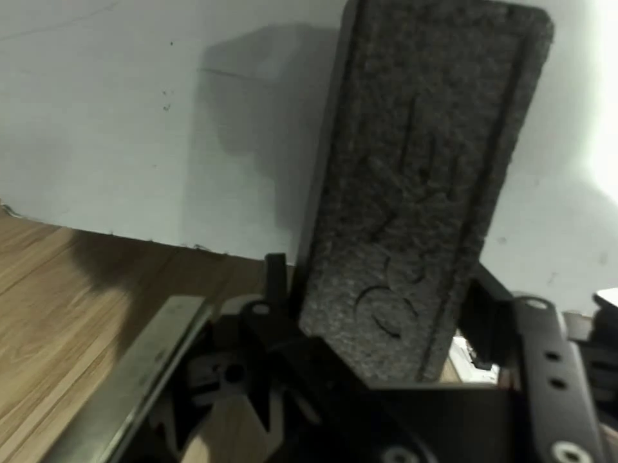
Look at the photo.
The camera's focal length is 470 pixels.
The surface at [411, 292] and the eraser near [423, 160] sit about 0.038 m from each other.
The direct distance between the surface at [544, 324] and the surface at [207, 199] works out to 0.128 m.
The distance between the lens and the surface at [238, 239] is 0.194 m.
The vector from the surface at [424, 42] to the surface at [223, 240] has a length of 0.112 m.
In the depth comparison of the surface at [276, 287] and the surface at [207, 199], the closer one is the surface at [276, 287].
The camera is separated from the surface at [411, 292] by 0.138 m.
